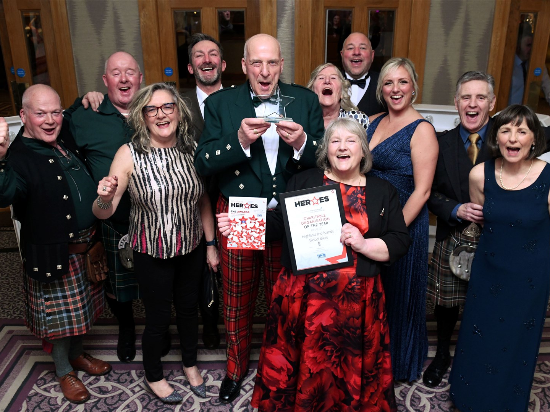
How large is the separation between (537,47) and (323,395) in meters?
4.94

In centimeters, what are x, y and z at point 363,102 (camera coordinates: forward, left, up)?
(323, -61, 72)

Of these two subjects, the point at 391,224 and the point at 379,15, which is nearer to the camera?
the point at 391,224

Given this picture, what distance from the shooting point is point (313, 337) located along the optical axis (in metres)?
2.05

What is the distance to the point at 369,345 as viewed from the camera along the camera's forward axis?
2.07 meters

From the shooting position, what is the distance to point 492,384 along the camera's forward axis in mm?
2181

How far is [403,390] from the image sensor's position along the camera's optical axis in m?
2.57

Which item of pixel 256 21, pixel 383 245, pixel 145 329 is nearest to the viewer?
pixel 383 245

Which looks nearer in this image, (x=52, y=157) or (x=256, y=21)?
(x=52, y=157)

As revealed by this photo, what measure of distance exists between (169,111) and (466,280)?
5.65 feet

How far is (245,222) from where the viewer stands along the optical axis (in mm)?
2006

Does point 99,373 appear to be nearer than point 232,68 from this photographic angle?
Yes

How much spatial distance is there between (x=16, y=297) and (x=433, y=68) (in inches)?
179

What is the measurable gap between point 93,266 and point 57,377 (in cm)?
73

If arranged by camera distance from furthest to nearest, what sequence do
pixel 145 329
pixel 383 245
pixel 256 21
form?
pixel 256 21, pixel 145 329, pixel 383 245

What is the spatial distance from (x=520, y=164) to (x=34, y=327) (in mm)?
2534

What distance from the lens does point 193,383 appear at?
2.60m

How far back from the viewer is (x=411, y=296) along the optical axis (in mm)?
2484

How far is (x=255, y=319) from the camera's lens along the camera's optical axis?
3336mm

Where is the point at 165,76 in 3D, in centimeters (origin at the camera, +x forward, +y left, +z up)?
(507, 118, 141)

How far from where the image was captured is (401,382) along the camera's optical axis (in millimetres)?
2635

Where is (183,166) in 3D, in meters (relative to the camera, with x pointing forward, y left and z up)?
(2.24, 0.44, 0.19)

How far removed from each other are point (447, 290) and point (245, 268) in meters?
1.08
